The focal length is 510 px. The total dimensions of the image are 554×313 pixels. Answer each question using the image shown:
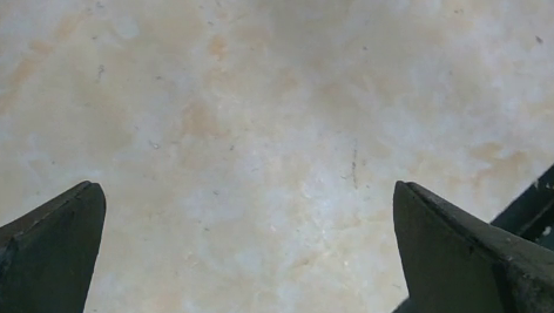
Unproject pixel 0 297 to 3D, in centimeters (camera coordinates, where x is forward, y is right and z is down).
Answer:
(8.8, -4.9, 2.5)

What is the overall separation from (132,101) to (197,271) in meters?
0.11

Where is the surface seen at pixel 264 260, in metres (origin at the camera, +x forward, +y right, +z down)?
(0.315, -0.008, 0.064)

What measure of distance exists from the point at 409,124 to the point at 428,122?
0.02 m

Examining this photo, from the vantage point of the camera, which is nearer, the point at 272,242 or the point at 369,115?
the point at 272,242

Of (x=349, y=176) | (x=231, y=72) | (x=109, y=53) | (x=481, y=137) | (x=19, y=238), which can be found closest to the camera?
(x=19, y=238)

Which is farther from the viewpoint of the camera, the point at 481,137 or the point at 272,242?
the point at 481,137

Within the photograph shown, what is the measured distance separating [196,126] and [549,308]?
9.72 inches

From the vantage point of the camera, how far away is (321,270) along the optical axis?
328 mm

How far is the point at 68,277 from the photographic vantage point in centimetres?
12.1

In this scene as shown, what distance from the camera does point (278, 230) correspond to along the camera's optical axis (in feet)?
1.05

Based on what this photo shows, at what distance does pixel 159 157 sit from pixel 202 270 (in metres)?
0.07

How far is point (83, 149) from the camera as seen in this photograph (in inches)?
10.98

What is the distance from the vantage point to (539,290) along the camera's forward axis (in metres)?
0.08

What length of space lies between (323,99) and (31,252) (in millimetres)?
255

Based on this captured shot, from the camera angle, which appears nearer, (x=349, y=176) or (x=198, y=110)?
(x=198, y=110)

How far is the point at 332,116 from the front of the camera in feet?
1.11

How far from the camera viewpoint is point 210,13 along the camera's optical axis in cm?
31.0

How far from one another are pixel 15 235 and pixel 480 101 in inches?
13.90

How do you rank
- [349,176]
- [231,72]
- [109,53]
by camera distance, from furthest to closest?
[349,176] > [231,72] > [109,53]

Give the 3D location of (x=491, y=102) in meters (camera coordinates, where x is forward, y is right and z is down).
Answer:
(0.387, 0.159, -0.041)

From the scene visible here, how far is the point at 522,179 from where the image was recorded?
39.4 centimetres

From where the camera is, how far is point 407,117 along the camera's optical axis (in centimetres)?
35.9
